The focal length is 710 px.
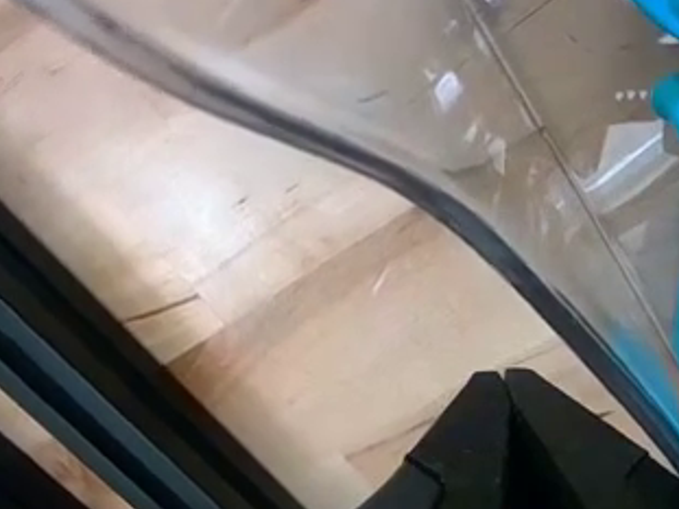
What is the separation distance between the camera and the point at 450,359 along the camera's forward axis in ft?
0.523

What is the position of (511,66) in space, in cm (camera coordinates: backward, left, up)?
(-13.0, -3.2, 3.5)

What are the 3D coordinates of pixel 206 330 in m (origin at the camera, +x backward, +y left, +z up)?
(-0.169, 0.030, -0.018)

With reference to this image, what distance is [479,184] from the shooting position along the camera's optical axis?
140 mm

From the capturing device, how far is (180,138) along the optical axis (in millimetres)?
150

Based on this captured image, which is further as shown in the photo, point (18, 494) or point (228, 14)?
point (18, 494)

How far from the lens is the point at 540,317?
0.487ft

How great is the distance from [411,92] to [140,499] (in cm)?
12.5

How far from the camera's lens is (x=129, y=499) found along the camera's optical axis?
18.9 centimetres

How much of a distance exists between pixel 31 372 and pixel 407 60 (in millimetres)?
117

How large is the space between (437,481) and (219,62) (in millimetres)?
100

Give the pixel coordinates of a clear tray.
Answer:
(291, 99)

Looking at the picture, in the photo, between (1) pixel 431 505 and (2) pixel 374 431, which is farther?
(2) pixel 374 431

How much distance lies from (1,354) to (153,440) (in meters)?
0.040

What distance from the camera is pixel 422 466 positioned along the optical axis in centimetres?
7.1

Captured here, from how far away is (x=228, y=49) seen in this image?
0.140 meters

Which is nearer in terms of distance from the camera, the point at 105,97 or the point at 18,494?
the point at 105,97

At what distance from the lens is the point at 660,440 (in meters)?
0.154
